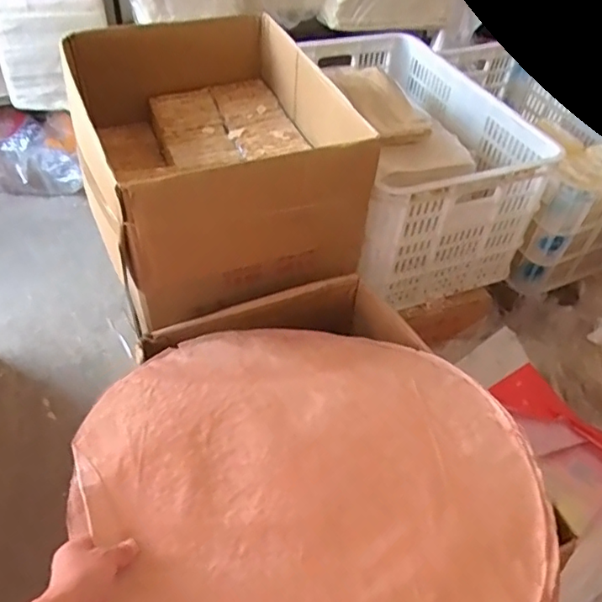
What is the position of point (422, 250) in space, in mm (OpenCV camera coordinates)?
(241, -99, 1120)

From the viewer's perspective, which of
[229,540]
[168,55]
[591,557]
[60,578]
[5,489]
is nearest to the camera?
[60,578]

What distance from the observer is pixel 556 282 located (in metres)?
1.434

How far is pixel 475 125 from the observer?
4.341 ft

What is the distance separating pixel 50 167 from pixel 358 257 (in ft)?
4.413

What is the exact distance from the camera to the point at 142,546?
57.7 cm

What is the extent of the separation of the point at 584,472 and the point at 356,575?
0.791 metres

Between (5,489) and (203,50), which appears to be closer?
(203,50)

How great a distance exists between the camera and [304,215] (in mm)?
925

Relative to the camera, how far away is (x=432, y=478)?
654mm

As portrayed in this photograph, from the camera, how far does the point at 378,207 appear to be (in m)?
1.028

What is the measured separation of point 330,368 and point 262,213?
0.885 ft

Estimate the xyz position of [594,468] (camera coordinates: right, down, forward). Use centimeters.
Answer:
(60.4, 34.5, 116.0)

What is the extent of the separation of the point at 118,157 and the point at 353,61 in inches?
28.26

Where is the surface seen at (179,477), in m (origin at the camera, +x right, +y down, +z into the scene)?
(-0.137, 0.199, 0.635)

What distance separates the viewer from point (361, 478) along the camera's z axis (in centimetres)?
64.7

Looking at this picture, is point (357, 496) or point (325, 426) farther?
point (325, 426)

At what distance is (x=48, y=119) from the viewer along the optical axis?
188.8 cm

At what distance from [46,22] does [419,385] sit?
167.0cm

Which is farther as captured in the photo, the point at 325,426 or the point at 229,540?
the point at 325,426

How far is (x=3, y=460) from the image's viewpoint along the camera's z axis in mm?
1386

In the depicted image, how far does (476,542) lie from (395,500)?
0.094 meters

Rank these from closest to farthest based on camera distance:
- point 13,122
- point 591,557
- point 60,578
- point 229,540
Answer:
point 60,578 → point 229,540 → point 591,557 → point 13,122
